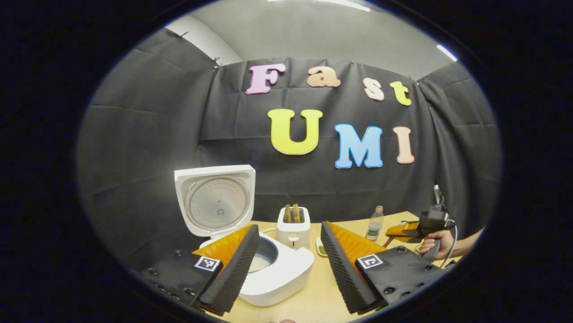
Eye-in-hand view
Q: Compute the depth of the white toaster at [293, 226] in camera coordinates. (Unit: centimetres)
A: 53.5 centimetres
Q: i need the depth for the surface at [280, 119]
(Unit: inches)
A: 35.3 inches
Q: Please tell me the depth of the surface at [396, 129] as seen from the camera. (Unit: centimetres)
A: 82.0 centimetres
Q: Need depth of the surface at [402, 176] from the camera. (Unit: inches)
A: 32.4 inches
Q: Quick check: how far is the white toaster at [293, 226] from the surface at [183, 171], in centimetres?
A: 46.3 centimetres
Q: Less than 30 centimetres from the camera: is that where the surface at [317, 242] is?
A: No
